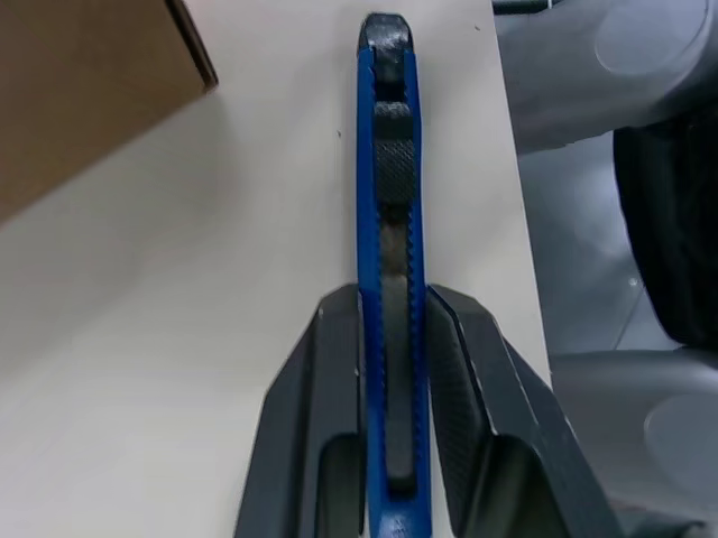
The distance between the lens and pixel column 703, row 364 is 25.2 centimetres.
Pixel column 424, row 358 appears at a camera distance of 9.4 centimetres.
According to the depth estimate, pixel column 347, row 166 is 11.5 centimetres from the camera.
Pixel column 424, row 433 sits 9.3 centimetres from the camera.
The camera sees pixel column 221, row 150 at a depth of 11.4 centimetres.
